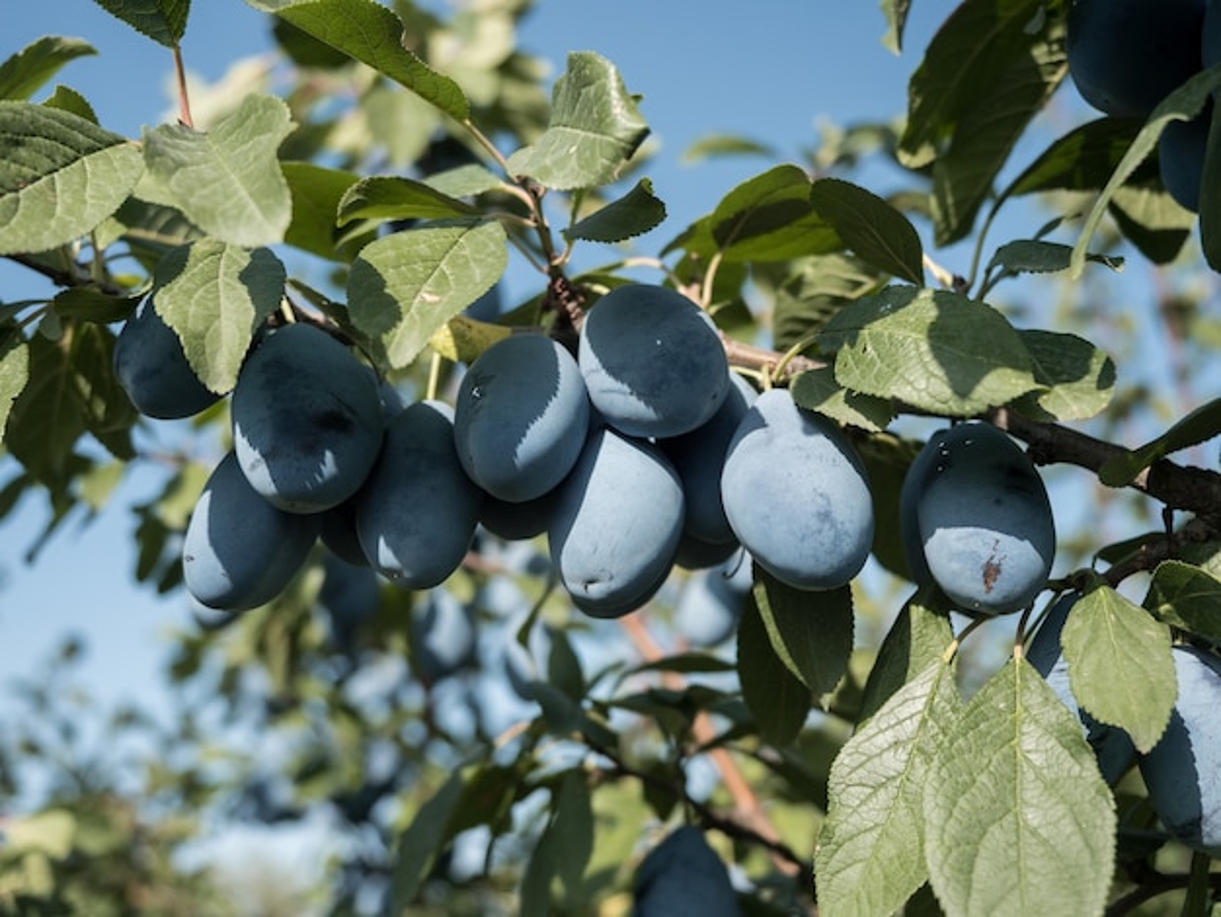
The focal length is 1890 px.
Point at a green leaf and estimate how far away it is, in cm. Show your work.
Position in the image: (929, 352)
Edge pixels: (822, 332), (1032, 371)
Size in the image = sqrt((1032 - 822)^2 + (371 - 332)^2) = 214 px
Actual size: about 4.6 cm
Depth = focal length * actual size / size in the image = 1890 * 4.6 / 214 = 40.6 cm
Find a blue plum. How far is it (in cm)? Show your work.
Position in the image: (798, 494)
Edge pixels: (759, 397), (833, 588)
Size in the image = sqrt((833 - 759)^2 + (588 - 397)^2) = 205 px
Actual size: about 4.6 cm
Depth = focal length * actual size / size in the image = 1890 * 4.6 / 205 = 42.4 cm
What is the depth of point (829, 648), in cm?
45.7
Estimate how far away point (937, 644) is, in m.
0.449
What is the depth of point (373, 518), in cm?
44.3
